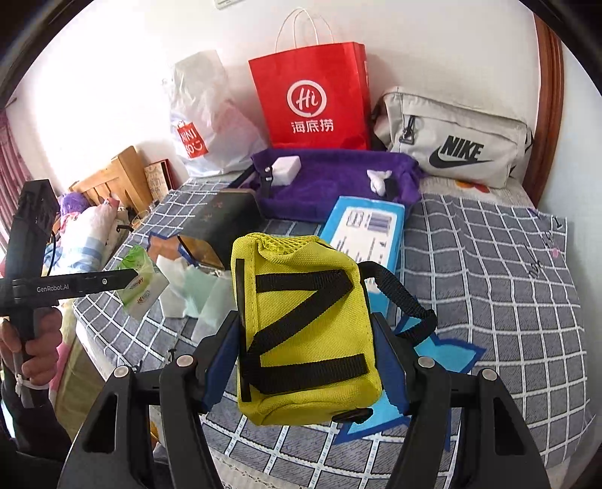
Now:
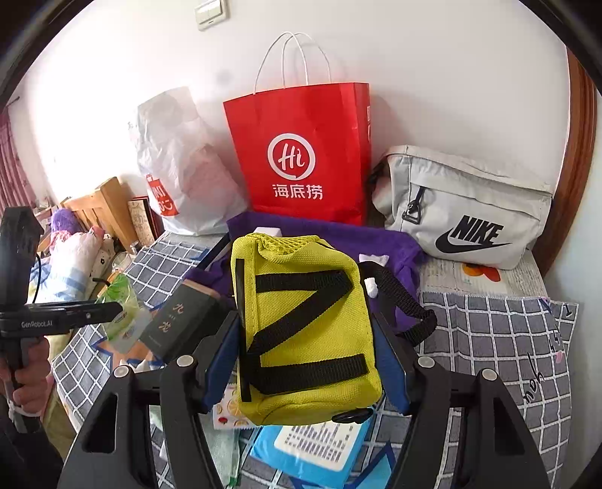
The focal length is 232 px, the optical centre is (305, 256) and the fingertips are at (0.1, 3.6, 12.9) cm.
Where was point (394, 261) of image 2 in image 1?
[396, 173]
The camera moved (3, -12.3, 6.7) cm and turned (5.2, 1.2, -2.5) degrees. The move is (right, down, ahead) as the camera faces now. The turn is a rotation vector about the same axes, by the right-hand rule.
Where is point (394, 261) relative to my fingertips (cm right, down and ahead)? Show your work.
Match in image 1: (396, 173)
Lens distortion: too large to triangulate
Depth by eye ≈ 35.2 cm
Right of the camera ≈ 14.2 cm
Down from the camera ≈ 0.8 cm
Offset = (right, down, depth) - fingertips = (14.2, 0.8, 35.2) - (0.1, 3.6, 12.9) = (14.1, -2.8, 22.3) cm
Between the fingers? no
